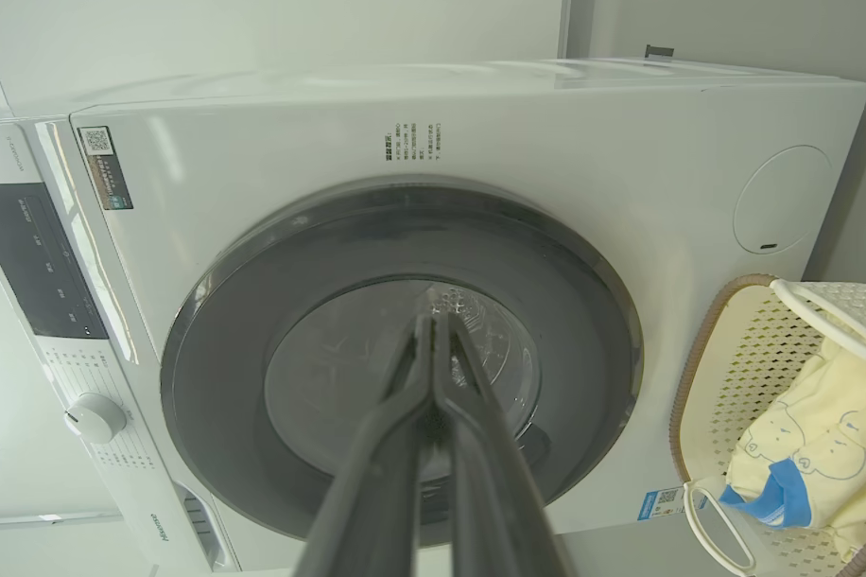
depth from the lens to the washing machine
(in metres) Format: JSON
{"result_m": 0.378}

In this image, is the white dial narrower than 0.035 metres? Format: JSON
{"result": false}

